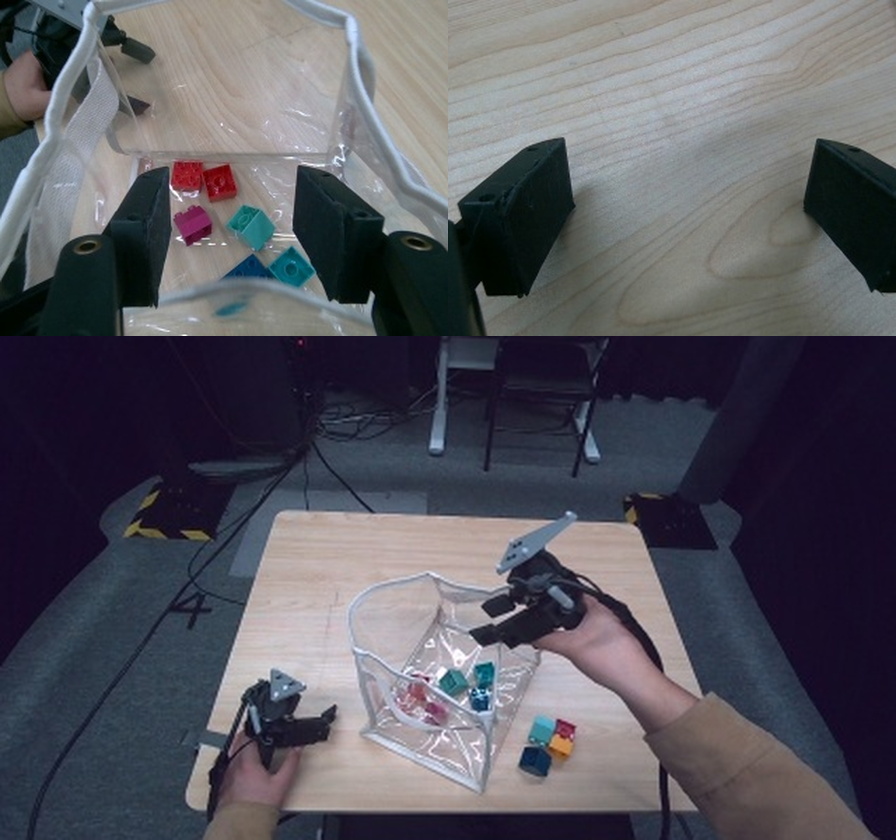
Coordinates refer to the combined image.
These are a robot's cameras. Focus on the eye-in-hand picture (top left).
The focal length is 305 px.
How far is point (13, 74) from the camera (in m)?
0.354
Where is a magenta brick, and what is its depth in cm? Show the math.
Location: (192, 224)
Opposite edges: (180, 230), (208, 216)
Size in pixels = √((208 - 180)² + (230 - 216)²) = 31 px
True size ≈ 3.0 cm
Distance = focal length · true size / size in pixels = 305 · 3.0 / 31 = 29.5 cm
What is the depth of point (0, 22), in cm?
32.5
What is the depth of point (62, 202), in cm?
19.9
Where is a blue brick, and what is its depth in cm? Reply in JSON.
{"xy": [248, 269], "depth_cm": 30.0}
